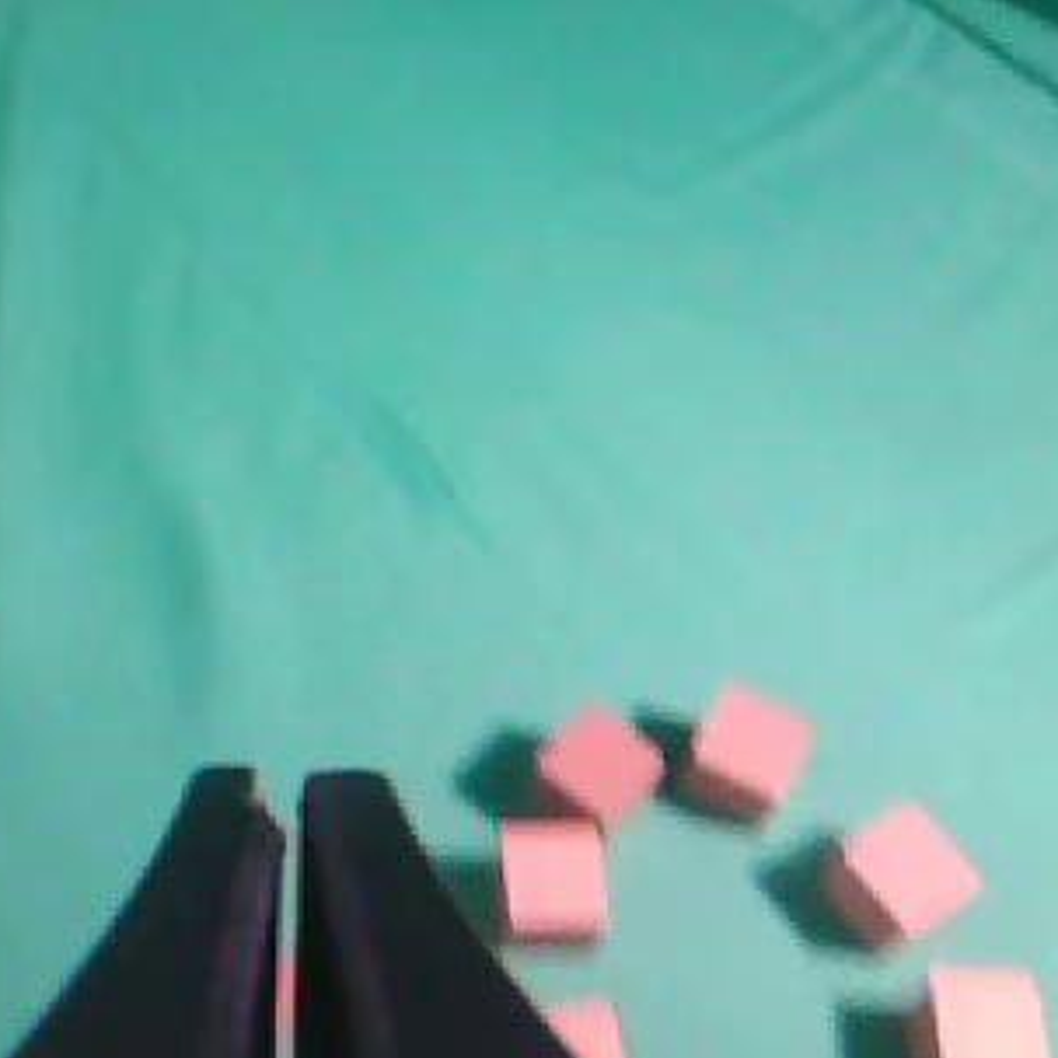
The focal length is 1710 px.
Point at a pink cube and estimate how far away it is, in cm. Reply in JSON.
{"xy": [902, 878], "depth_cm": 52.2}
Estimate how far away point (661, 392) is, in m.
0.682
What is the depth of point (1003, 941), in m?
0.541
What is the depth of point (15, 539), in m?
0.640
